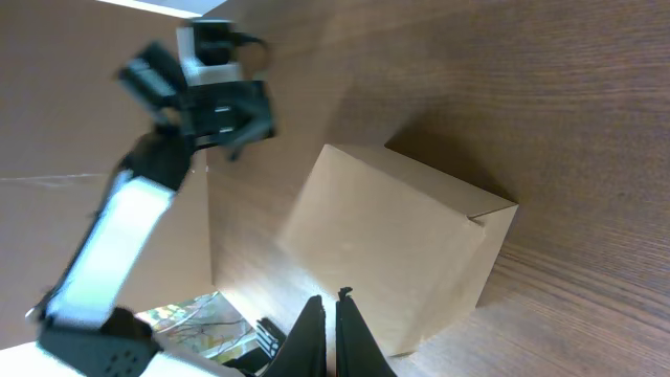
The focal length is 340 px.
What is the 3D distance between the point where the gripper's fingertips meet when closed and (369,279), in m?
0.249

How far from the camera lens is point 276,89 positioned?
673 mm

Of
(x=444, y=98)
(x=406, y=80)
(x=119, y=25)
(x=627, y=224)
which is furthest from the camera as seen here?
(x=119, y=25)

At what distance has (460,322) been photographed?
1.318 ft

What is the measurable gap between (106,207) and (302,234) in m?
0.227

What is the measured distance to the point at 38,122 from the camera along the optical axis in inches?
30.31

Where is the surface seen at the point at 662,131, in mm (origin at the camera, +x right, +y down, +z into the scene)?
(247, -42, 253)

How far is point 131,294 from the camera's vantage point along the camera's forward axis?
949mm

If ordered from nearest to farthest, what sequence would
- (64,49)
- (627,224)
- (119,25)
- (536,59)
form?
(627,224) → (536,59) → (64,49) → (119,25)

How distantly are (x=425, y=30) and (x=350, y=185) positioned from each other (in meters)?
0.207

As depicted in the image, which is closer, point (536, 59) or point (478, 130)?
point (536, 59)

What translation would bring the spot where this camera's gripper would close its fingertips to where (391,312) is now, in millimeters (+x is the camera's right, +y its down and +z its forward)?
(54, 79, 215)

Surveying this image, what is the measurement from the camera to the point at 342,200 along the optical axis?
372mm

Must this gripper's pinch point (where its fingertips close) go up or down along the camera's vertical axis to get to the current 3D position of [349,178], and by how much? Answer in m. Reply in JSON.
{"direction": "up", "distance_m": 0.045}

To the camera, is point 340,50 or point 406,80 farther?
point 340,50

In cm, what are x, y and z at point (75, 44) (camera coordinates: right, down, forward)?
(-60.3, -33.7, 79.3)

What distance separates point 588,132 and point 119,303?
1.098 m

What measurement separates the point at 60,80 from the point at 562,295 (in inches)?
40.61

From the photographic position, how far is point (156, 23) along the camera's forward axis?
886mm

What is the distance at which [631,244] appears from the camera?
0.892 feet

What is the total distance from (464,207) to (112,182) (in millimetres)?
396

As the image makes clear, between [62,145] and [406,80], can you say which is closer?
[406,80]

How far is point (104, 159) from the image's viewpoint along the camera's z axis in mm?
857

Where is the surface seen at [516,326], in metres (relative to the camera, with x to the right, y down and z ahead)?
(0.191, 0.144, 0.350)

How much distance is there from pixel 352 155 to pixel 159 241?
32.22 inches

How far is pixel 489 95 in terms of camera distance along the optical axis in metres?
0.349

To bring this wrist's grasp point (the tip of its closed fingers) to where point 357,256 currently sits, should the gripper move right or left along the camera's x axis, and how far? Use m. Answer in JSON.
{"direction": "right", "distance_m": 0.026}
